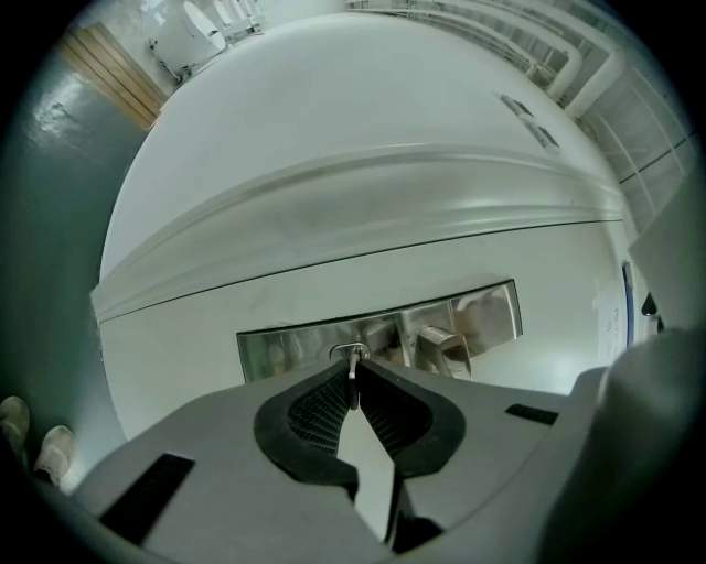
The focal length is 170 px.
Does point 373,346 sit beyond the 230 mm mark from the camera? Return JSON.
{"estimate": false}

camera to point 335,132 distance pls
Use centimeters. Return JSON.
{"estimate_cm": 17.9}

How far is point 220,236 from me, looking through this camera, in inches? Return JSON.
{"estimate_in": 6.5}

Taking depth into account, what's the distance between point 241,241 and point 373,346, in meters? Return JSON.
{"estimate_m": 0.182}

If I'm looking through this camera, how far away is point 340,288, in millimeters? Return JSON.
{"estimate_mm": 162}

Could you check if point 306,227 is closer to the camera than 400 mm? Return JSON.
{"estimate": true}

